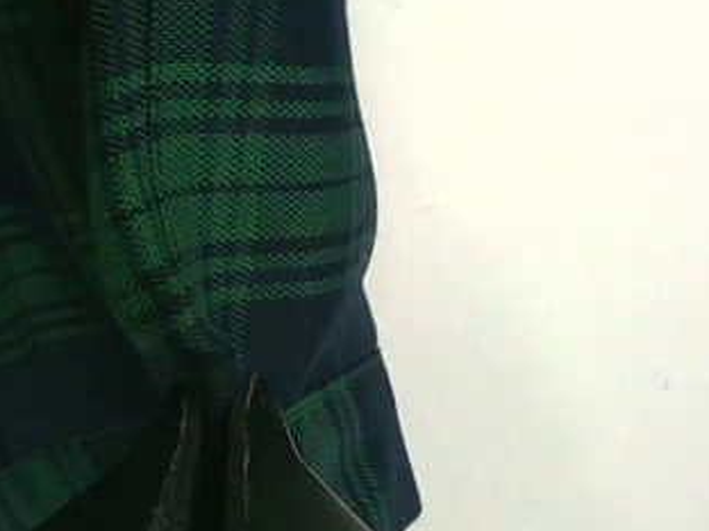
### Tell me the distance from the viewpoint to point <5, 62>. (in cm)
18.3 cm

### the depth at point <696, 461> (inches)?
16.1 in

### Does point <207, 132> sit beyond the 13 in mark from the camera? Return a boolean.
False

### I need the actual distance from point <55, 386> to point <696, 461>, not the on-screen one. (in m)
0.309 m

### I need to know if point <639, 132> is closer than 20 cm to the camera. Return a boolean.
False

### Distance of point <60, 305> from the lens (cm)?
19.8 cm

